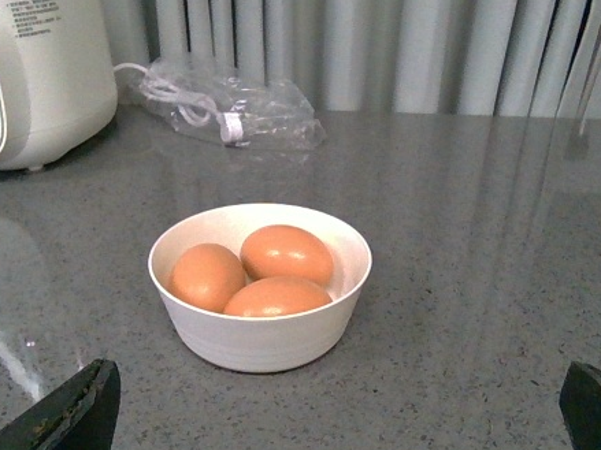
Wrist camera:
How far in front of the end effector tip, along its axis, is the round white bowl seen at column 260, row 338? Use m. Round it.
0.13 m
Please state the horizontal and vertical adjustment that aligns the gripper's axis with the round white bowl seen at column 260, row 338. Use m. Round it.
left by 0.02 m; down by 0.09 m
